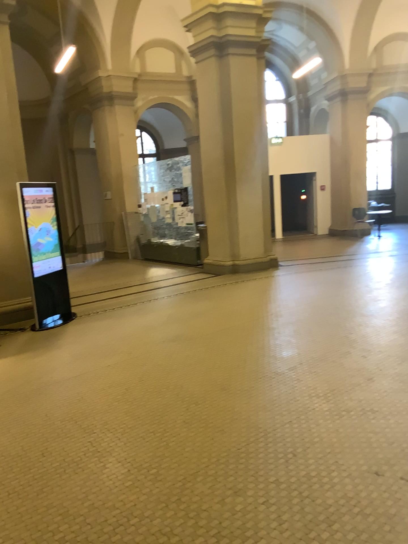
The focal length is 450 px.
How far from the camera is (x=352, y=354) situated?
4004mm

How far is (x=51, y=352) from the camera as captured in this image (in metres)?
4.68

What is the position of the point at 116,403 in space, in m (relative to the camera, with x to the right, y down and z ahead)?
(-0.65, 1.04, 3.40)

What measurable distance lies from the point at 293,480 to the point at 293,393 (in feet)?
3.38

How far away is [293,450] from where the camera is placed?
2.63 m

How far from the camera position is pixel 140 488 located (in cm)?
238

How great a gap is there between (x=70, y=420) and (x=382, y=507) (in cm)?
208

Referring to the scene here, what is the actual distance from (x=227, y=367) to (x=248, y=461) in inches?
56.1

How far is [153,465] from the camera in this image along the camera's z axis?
102 inches

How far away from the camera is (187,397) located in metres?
3.44

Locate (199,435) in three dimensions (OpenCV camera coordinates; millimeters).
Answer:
(-21, 1082, 2865)

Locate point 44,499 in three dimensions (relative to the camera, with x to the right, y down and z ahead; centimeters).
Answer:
(-83, 122, 236)

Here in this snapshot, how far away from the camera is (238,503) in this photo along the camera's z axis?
7.29ft

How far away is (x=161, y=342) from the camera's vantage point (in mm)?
4785

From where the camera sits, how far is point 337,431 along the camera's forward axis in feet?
9.20
